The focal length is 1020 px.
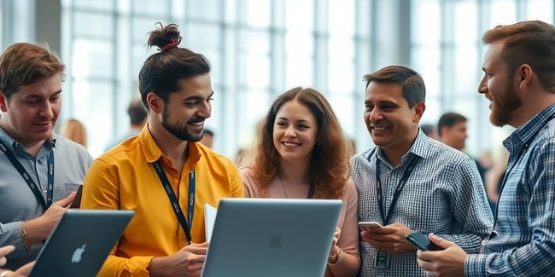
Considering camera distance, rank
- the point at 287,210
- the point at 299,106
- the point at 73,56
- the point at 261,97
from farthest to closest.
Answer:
1. the point at 261,97
2. the point at 73,56
3. the point at 299,106
4. the point at 287,210

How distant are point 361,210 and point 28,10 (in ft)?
36.1

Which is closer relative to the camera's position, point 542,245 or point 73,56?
point 542,245

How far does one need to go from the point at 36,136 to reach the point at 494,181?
831 cm

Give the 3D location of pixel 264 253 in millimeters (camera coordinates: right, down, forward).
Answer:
(-34, 299, 2641)

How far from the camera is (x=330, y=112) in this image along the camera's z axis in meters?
3.70

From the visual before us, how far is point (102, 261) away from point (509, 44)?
1.29 m

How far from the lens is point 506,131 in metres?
19.1

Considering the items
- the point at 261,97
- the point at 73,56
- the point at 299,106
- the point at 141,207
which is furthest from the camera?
the point at 261,97

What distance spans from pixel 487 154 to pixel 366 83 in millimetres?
15286

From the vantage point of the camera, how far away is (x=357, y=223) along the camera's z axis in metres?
3.57

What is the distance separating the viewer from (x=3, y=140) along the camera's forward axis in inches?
134

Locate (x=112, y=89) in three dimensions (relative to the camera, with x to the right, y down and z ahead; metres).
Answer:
(-2.54, -0.76, 15.53)

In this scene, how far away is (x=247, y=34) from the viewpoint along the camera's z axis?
57.5ft

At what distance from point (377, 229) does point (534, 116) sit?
583mm

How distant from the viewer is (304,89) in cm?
375

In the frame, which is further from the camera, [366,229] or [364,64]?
[364,64]

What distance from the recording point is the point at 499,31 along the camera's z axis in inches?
117

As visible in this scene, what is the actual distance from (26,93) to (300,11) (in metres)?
15.3

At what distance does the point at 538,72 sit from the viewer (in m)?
2.91

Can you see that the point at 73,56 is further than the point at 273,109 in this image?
Yes

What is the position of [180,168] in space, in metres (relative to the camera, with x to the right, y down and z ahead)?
(-0.31, 0.10, 3.26)

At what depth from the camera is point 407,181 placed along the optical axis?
3496mm
